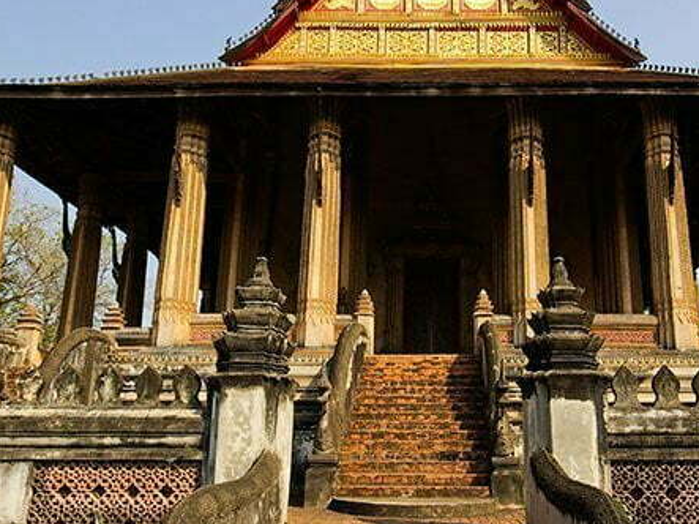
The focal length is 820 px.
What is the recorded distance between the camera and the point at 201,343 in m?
14.5

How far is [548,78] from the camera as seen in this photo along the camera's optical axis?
15023mm

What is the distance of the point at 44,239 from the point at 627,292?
2469 centimetres

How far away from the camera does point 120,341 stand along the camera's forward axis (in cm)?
1528

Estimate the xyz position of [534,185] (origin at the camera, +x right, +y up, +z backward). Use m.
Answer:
(3.42, 1.41, -14.92)

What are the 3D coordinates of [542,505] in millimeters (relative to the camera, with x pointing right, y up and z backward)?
(1383, -1737, -5769)

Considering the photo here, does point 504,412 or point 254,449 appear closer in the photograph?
point 254,449

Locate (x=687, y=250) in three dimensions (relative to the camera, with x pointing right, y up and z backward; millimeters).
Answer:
(6163, 218, -14557)

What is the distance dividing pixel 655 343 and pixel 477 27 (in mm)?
8555

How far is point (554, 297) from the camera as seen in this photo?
21.3 ft

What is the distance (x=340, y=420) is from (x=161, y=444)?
3459mm

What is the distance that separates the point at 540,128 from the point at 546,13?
442 cm

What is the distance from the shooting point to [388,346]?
1882 cm

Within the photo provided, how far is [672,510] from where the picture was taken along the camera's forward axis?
606 centimetres

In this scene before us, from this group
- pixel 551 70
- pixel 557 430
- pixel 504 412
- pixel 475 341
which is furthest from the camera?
pixel 551 70

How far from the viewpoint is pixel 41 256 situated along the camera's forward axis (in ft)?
111

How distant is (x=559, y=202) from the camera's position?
19208 millimetres

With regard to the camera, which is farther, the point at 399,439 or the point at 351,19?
the point at 351,19

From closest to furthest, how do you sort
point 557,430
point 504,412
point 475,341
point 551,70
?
1. point 557,430
2. point 504,412
3. point 475,341
4. point 551,70

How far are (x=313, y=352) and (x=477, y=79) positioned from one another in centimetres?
584

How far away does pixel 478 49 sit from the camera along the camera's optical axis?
18375 millimetres

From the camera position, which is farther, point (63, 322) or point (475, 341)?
point (63, 322)

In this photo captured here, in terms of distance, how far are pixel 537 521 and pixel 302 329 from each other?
28.7 feet
